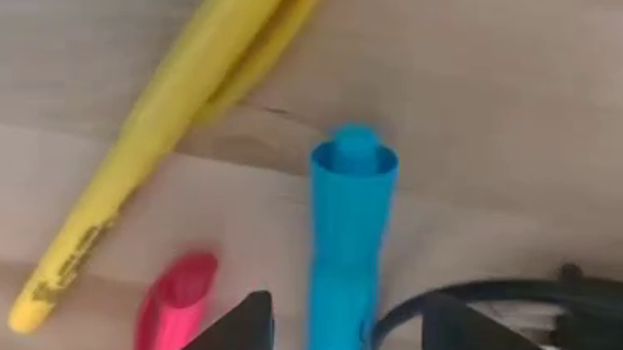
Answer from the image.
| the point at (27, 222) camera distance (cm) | 14 |
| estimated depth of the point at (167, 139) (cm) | 11 |
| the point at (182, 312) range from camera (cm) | 13 |
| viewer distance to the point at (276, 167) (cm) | 12 |
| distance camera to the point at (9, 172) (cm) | 13 |
